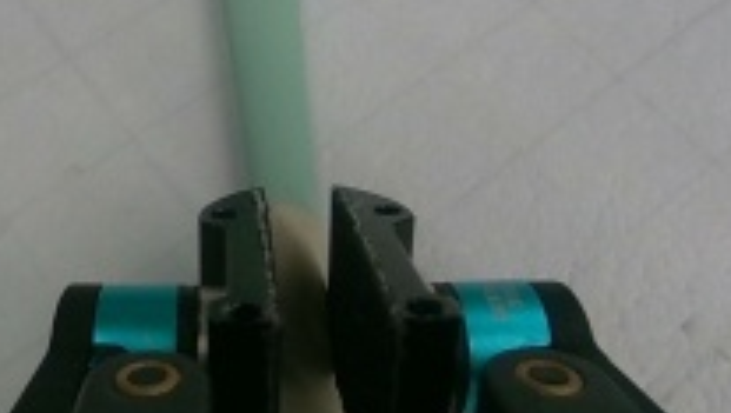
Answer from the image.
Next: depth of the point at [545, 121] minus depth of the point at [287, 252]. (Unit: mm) 32 mm farther.
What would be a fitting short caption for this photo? Robot gripper over a long object
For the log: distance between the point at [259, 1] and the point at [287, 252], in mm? Just about 54 mm.
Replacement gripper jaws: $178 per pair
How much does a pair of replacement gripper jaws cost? $178 per pair
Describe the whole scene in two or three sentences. A black gripper with bright blue parts reaches in from the bottom of the view. Between and beyond its jaws is a long object that is pale green farther away and beige nearer the camera. The surface behind it is light grey with faint crossing lines.
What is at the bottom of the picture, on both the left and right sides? Those are the black jaws of a gripper, with shiny blue parts on each side.
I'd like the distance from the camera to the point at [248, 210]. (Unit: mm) I'd say 89 mm.
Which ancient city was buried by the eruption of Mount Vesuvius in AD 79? The Roman city of Pompeii was buried by that eruption.
